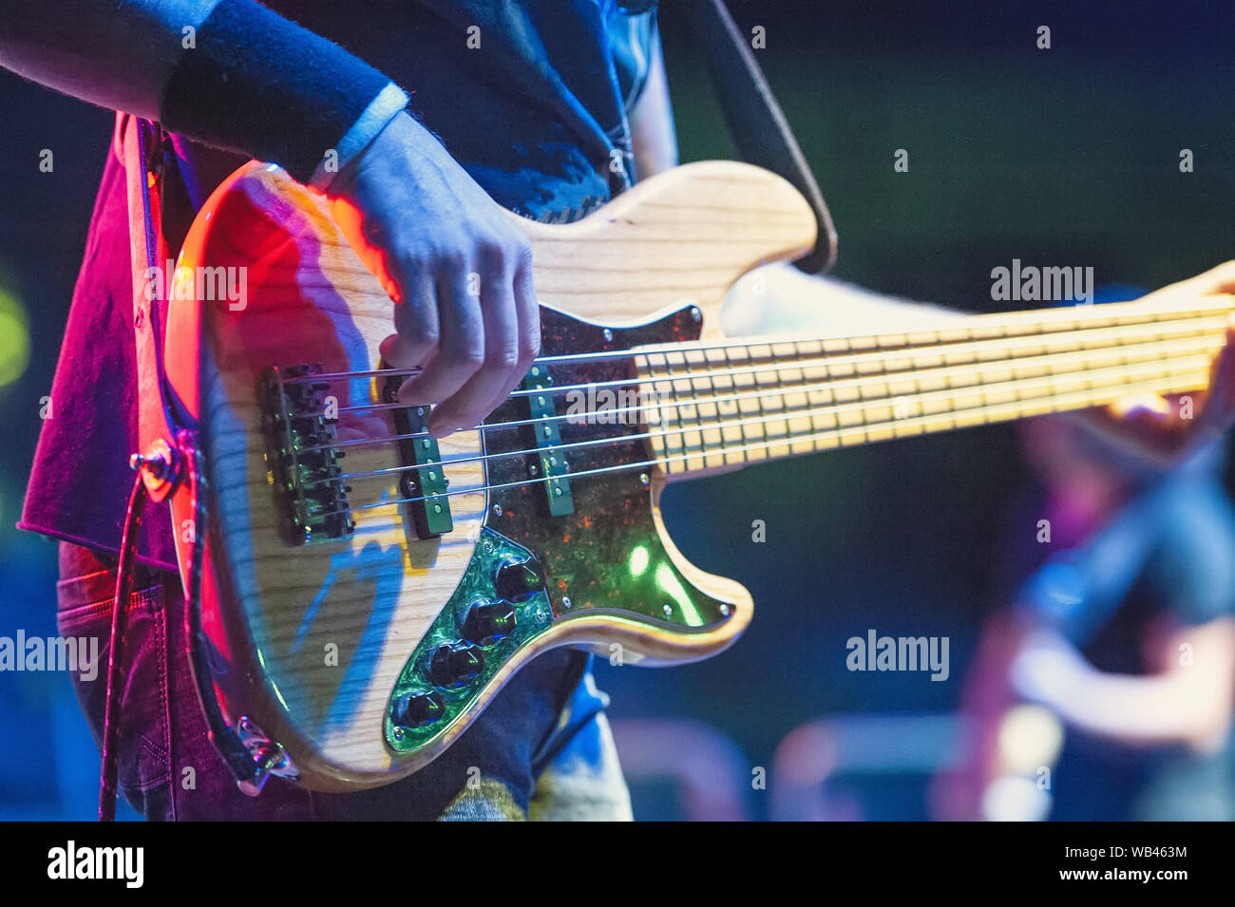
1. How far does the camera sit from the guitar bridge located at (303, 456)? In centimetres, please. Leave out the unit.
62.2
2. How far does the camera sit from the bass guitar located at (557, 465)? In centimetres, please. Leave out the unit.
72.7
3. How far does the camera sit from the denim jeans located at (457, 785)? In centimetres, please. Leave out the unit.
69.9
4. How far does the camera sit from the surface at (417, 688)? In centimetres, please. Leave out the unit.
65.1
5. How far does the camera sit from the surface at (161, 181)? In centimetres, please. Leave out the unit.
64.2
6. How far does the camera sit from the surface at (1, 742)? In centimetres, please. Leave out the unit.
97.4
